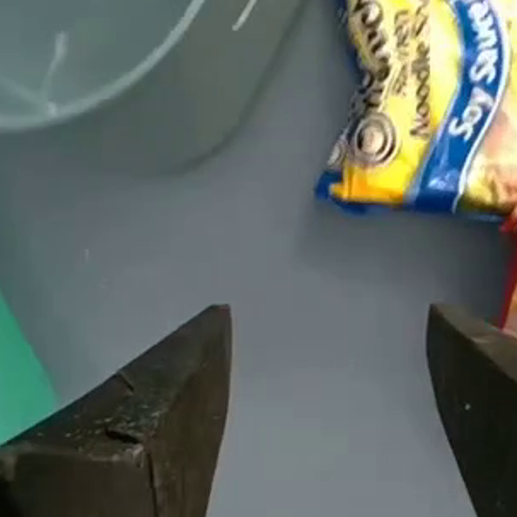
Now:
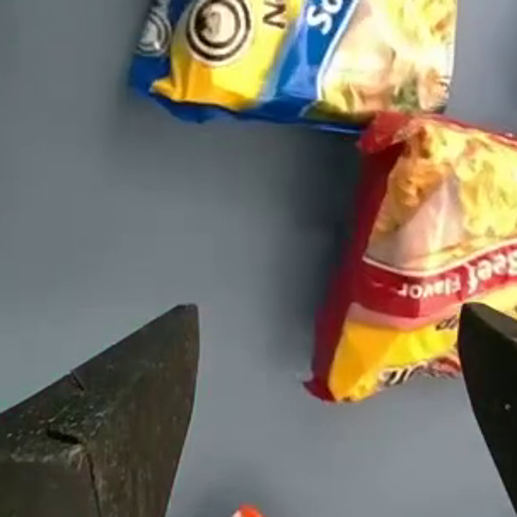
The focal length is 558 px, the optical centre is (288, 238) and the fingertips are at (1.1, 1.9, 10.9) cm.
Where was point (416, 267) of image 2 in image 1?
out of view
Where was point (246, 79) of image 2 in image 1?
[396, 178]
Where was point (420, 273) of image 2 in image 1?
out of view
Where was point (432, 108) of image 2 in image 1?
out of view
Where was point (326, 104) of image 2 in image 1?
[470, 196]
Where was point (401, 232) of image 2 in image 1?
out of view
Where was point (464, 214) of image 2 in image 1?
out of view
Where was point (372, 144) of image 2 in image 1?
[508, 225]
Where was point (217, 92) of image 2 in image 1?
[374, 191]
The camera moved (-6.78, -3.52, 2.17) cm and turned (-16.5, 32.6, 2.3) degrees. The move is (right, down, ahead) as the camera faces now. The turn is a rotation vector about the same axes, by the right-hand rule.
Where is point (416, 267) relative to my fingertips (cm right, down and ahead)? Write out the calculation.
Match in image 1: out of view, so can't triangulate
Depth by eye ≈ 18.0 cm
Right of the camera = (x - centre x) × depth / focal length = (416 - 288) × 18.0 / 558 = 4.1 cm
Down from the camera = (y - centre y) × depth / focal length = (267 - 238) × 18.0 / 558 = 0.9 cm
From the fingertips = (right, down, depth) - fingertips = (4.1, 0.9, 18.0) - (1.1, 1.9, 10.9) = (3.0, -1.0, 7.1) cm
Between the fingers? no
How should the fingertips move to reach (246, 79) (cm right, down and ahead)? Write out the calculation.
Match in image 1: (396, 178)
Lens distortion: small
With the camera's turn undone = (396, 178) rotated by (16.5, -32.6, -2.3) degrees = (53, -7)
Shift in x = 53 - 246 = -193 px
Pixels from centre = 53 - 288 = -235 px
Depth = (focal length × move right - pixels from centre × move ahead) / shift = (558 × (-6.78) - (-235) × 2.17) / (-193) = (-3783.24 - (-509.95)) / (-193) = -3273.29 / (-193) = 17.0 cm
Right of the camera = (x - centre x) × depth / focal length = (246 - 288) × 17.0 / 558 = -1.3 cm
Down from the camera = (y - centre y) × depth / focal length = (79 - 238) × 17.0 / 558 = -4.8 cm
From the fingertips = (right, down, depth) - fingertips = (-1.3, -4.8, 17.0) - (1.1, 1.9, 10.9) = (-2.4, -6.7, 6.1) cm
Between the fingers? no
